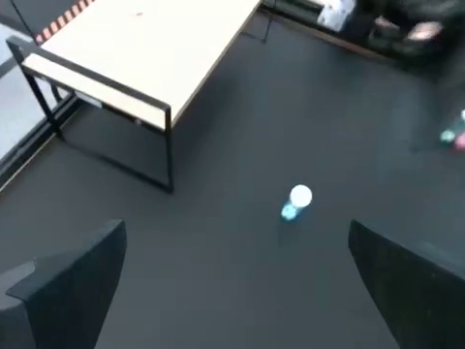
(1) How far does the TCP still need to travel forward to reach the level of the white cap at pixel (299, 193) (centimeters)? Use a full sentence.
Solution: Depth-wise, along the approach, the white cap at pixel (299, 193) lies in front of the fingers by 28.0 centimeters.
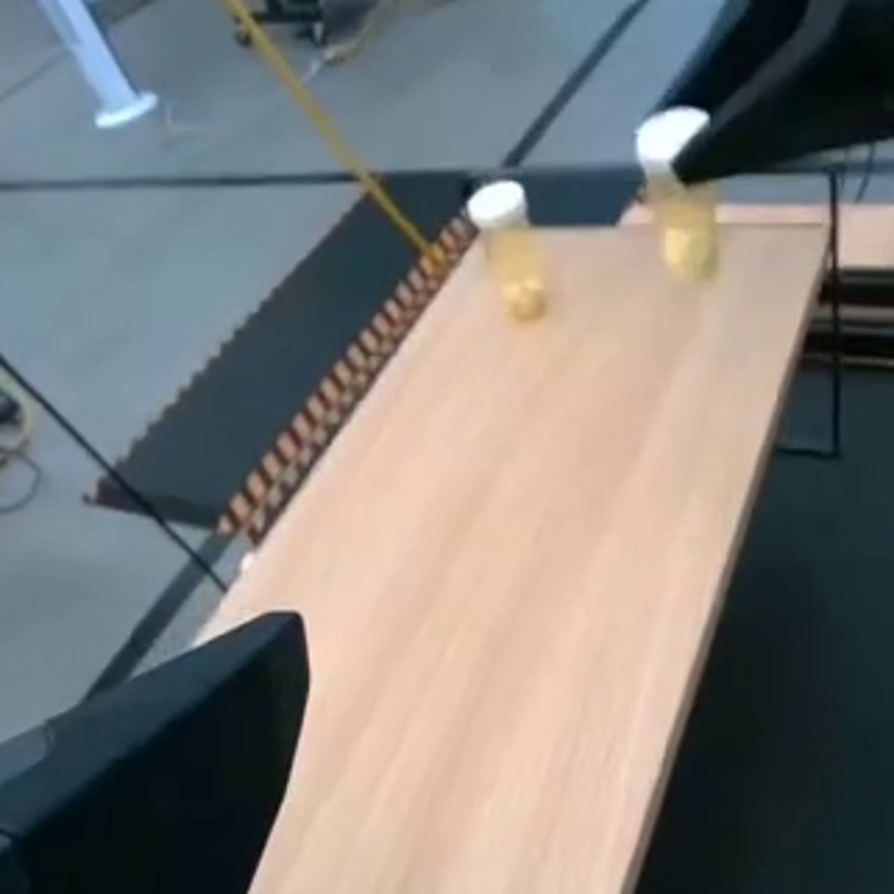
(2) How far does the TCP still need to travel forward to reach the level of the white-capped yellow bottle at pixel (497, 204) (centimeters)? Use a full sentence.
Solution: Depth-wise, along the approach, the white-capped yellow bottle at pixel (497, 204) lies in front of the fingers by 33.9 centimeters.
